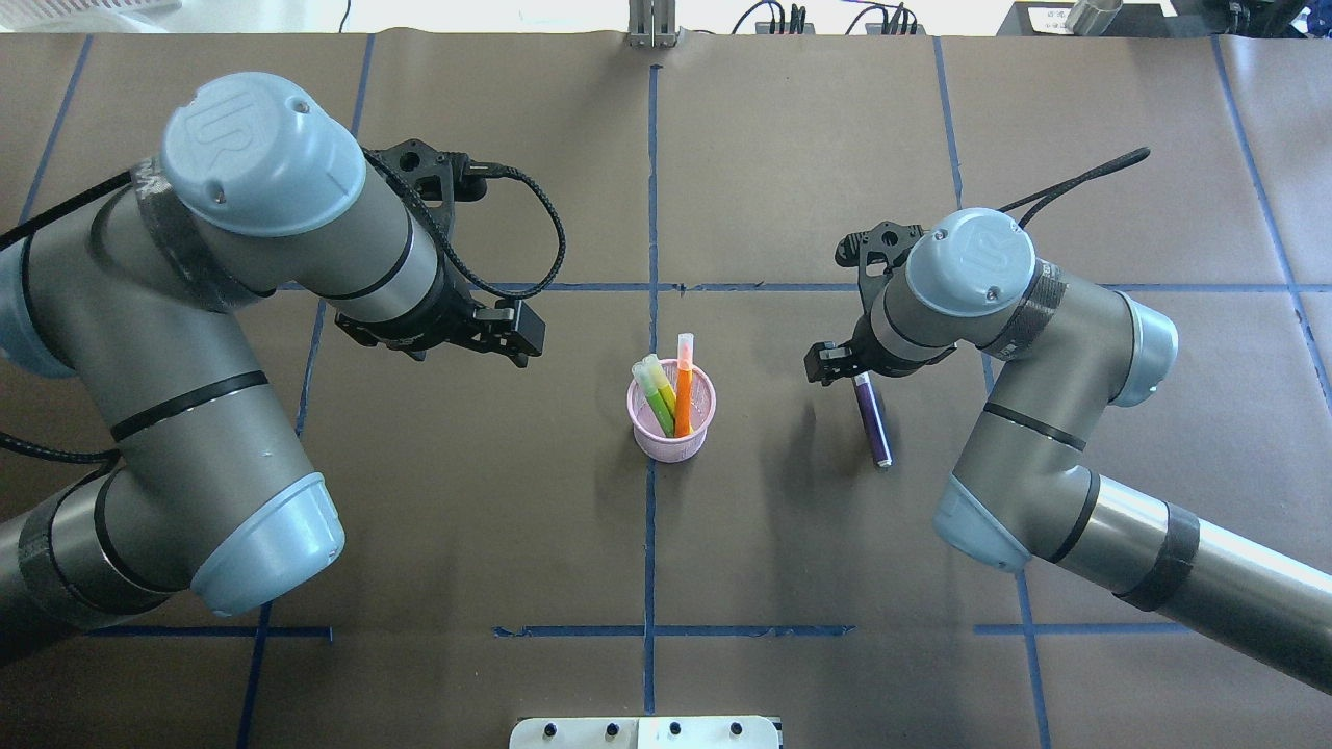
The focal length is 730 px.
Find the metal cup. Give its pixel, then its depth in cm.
(1087, 18), 107.7 cm
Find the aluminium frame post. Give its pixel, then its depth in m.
(651, 23), 0.992 m
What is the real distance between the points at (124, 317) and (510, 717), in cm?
54.0
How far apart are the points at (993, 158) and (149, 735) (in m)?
1.170
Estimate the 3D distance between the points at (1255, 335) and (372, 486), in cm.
106.3
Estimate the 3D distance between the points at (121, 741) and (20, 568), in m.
0.482
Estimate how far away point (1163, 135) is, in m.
0.982
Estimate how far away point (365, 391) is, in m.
0.848
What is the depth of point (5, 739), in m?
0.711
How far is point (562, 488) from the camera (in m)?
0.809
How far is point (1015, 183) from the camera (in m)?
0.953
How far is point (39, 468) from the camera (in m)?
0.804
